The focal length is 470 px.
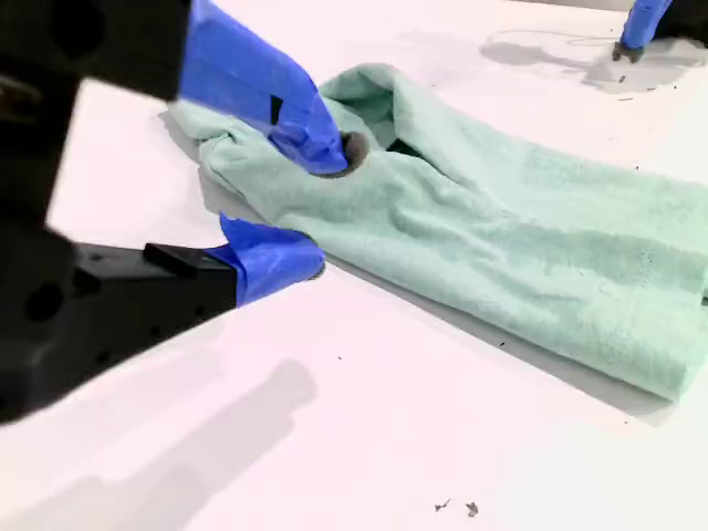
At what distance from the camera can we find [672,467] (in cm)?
12.1

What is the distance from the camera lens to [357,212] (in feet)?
0.592

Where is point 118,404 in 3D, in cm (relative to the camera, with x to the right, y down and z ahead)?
(-7.2, 4.6, 13.6)

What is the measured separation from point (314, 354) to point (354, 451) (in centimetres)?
3.6

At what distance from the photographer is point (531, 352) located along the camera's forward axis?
14.8 centimetres

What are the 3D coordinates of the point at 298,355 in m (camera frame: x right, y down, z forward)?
(-0.025, 0.034, 0.149)

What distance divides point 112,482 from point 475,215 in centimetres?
13.8

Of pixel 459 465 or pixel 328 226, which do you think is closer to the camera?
pixel 459 465

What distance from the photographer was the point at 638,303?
14.5cm

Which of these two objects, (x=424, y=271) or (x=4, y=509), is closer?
(x=4, y=509)

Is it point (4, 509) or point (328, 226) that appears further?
point (328, 226)

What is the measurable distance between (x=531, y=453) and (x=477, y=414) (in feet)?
0.053

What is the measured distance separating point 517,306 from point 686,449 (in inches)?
2.20

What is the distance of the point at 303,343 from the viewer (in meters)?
0.152

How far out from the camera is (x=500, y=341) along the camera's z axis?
0.151 m

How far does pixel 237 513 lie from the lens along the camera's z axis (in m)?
0.112

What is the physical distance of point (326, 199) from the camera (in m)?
0.181

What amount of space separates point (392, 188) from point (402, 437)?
9.5cm

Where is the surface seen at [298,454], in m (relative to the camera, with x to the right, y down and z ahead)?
(-0.021, 0.056, 0.123)

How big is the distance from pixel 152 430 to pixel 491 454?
0.293 ft

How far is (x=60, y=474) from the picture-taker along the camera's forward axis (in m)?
0.120
